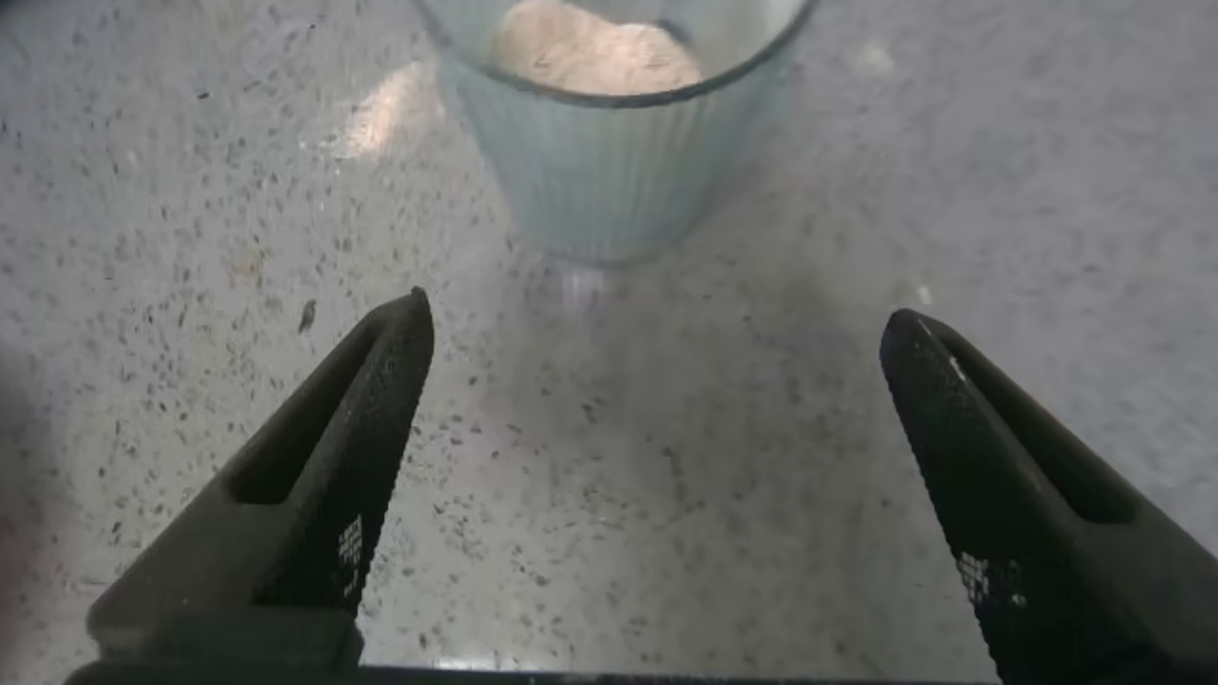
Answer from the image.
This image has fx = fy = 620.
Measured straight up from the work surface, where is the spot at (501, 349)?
0.0 centimetres
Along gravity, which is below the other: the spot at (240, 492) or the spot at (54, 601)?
the spot at (54, 601)
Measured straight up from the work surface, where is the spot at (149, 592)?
13.5 centimetres
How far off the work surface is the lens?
20.4 centimetres
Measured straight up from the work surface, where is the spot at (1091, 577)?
13.2 centimetres
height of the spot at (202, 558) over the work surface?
13.2 centimetres
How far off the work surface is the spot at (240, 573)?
13.3 centimetres
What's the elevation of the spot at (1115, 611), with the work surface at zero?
13.4 centimetres
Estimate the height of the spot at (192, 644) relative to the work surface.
13.9 centimetres
